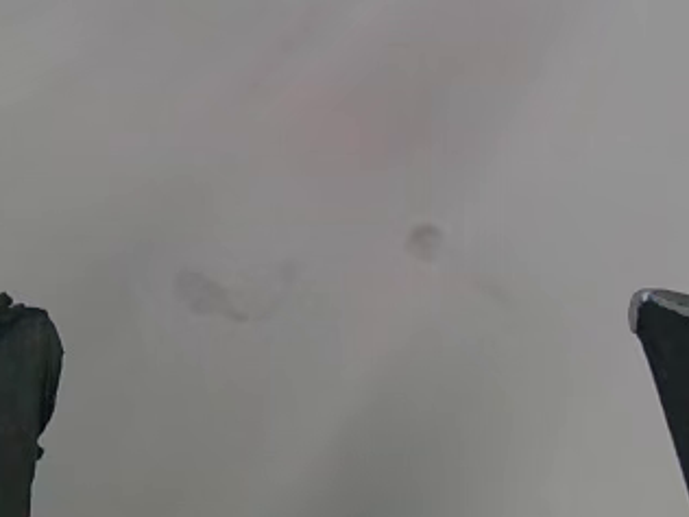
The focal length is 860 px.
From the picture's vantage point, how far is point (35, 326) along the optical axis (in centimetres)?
9.3

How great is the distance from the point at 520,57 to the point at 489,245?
5.8 centimetres

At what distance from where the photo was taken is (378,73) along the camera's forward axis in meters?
0.21

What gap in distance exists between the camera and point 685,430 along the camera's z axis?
94 mm

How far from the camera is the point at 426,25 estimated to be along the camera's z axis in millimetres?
225

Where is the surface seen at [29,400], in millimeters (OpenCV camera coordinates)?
(-34, 15, 89)

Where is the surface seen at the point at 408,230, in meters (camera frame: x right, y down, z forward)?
(0.014, -0.006, 0.194)

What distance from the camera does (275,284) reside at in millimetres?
182

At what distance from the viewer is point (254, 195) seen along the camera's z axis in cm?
19.2

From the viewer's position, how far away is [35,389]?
9.2 centimetres

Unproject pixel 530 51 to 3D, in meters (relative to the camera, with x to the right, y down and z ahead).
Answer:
(0.048, -0.053, 0.227)

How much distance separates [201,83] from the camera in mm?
203

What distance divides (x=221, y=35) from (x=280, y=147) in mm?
35

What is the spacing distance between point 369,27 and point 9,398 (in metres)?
0.16

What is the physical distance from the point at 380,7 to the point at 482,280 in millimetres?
81

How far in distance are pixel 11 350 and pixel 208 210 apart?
10.6cm

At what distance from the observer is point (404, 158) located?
20.4 cm

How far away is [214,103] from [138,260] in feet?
0.15
